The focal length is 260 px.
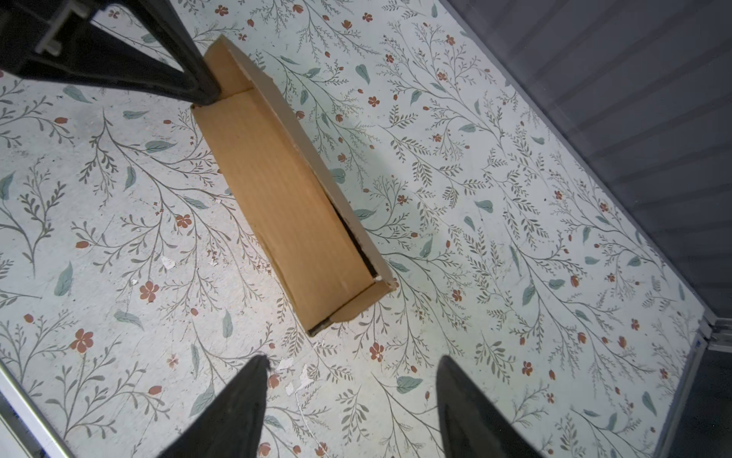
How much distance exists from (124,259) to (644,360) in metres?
0.697

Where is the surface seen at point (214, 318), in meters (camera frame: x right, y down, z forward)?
(-0.144, 0.094, 0.270)

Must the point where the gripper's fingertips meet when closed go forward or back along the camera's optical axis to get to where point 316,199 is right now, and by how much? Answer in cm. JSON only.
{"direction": "forward", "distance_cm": 5.9}

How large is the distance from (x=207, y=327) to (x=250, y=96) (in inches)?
8.72

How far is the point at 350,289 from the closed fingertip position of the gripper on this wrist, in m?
0.055

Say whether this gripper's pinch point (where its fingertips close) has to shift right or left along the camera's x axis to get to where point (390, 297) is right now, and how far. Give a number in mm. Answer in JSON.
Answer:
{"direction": "right", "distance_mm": 48}

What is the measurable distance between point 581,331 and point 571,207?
17.9cm

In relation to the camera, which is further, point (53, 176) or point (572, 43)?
point (572, 43)

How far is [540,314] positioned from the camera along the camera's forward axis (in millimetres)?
360

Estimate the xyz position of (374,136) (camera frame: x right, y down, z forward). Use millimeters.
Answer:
(31, -114, 363)

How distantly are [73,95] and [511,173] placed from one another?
57.9cm

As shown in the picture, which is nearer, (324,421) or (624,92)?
(324,421)

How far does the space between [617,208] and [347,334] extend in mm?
505

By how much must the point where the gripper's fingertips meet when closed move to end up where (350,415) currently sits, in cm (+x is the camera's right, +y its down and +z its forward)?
(-0.1, 14.5, 18.5)

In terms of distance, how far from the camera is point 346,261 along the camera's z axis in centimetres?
15.0

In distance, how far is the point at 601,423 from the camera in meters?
0.344

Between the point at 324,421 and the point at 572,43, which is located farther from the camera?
the point at 572,43

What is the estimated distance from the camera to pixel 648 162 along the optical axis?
16.16 inches

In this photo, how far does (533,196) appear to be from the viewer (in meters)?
0.405

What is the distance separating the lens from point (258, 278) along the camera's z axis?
289 mm

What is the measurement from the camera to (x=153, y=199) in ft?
0.926

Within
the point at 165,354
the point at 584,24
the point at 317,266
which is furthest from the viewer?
the point at 584,24

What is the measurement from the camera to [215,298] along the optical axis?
0.275m

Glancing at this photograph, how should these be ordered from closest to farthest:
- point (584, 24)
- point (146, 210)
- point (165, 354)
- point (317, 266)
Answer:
point (317, 266) < point (165, 354) < point (146, 210) < point (584, 24)

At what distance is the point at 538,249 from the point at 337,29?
1.420 feet

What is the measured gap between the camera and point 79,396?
23.2 cm

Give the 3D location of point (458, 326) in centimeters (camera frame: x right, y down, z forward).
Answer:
(13.7, 12.5, 33.0)
